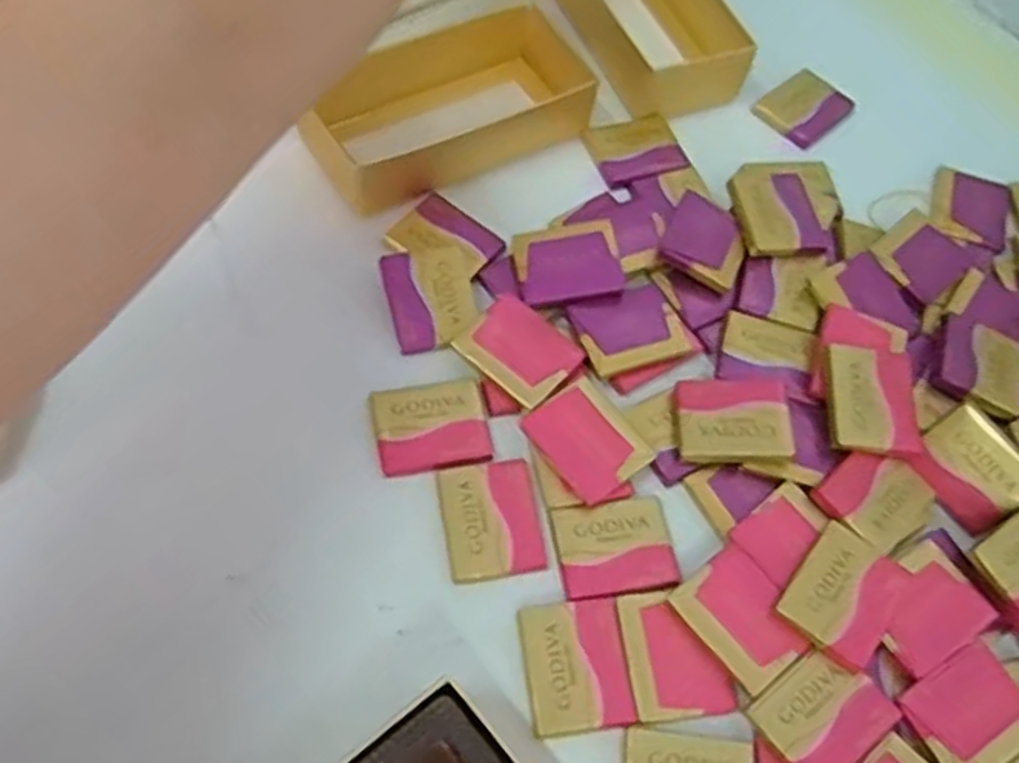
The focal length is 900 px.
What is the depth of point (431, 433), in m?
0.317
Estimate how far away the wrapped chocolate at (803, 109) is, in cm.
42.2
